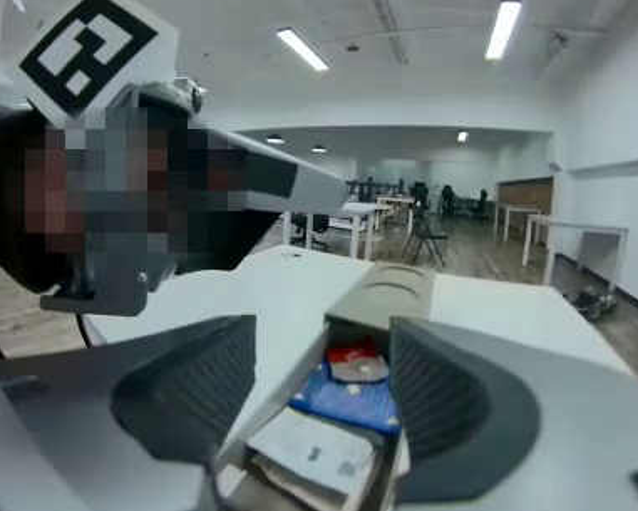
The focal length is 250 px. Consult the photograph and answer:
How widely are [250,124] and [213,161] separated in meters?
5.86

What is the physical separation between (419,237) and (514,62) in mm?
3370

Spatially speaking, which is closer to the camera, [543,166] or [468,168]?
[543,166]

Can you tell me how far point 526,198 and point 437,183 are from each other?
2.00 m

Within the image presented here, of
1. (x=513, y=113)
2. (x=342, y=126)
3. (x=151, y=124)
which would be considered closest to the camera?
(x=151, y=124)

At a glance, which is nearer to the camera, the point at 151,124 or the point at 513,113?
the point at 151,124

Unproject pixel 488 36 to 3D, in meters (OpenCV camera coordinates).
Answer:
(2.428, -2.924, 2.263)

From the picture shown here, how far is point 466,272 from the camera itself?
9.112ft

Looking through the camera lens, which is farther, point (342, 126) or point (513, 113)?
point (342, 126)

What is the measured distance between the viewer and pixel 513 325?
383 mm

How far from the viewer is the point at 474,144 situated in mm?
4836

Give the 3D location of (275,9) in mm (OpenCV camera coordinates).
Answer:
(-660, -3420, 2489)

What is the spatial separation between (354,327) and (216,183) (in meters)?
0.23

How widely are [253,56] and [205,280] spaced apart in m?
5.27

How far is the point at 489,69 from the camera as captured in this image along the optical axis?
293.1 centimetres

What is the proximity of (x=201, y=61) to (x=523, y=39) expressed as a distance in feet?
19.36

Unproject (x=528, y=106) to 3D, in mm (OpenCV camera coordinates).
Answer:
(3423, -2204, 2875)

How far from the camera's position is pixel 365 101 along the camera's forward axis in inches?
155.80

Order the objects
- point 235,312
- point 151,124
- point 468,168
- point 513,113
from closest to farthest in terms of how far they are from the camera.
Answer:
point 151,124
point 235,312
point 513,113
point 468,168

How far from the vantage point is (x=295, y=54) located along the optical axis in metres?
3.77

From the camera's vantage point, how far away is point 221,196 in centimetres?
10.1

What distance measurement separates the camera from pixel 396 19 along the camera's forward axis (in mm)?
2403

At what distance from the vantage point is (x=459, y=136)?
15.968ft
